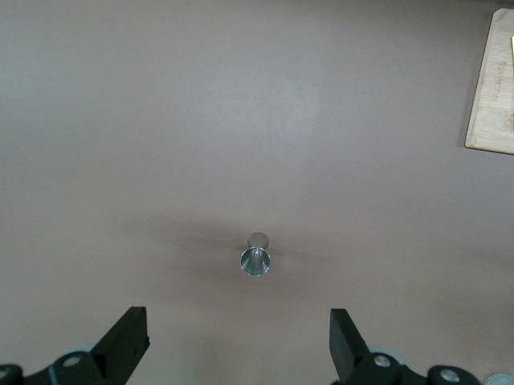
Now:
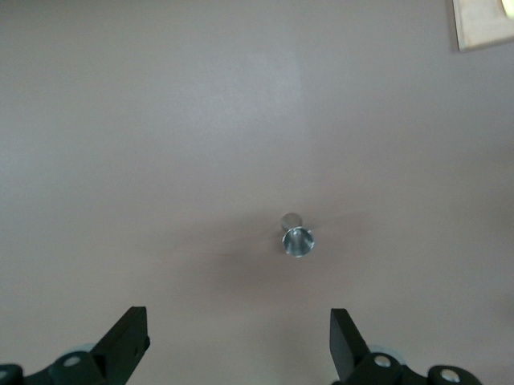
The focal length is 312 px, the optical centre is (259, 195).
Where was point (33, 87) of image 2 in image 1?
[70, 25]
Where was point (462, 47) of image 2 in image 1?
[467, 144]
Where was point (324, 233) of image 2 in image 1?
[282, 263]
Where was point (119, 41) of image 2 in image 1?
[166, 17]
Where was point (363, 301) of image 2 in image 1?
[296, 340]
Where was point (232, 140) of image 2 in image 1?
[233, 146]
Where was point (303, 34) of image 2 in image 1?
[333, 76]
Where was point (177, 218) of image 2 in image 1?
[154, 196]
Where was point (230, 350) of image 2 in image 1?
[155, 339]
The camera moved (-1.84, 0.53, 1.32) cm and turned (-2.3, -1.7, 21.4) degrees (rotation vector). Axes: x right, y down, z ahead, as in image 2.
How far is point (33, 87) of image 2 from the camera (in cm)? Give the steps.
Same point in image 1: (70, 25)
Lens distortion: small
Corrected for the turn = (70, 25) rotated by (2.3, 1.7, -21.4) degrees = (28, 92)
Disparity in x = 28 − 33 = -5 px, too small to triangulate
Depth by eye ≈ 53.9 cm
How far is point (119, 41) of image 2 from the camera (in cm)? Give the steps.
Same point in image 1: (166, 17)
Lens distortion: small
Corrected for the turn = (166, 17) rotated by (2.3, 1.7, -21.4) degrees = (113, 48)
Disparity in y = 48 − 41 = 7 px, too small to triangulate
Depth by eye ≈ 52.7 cm
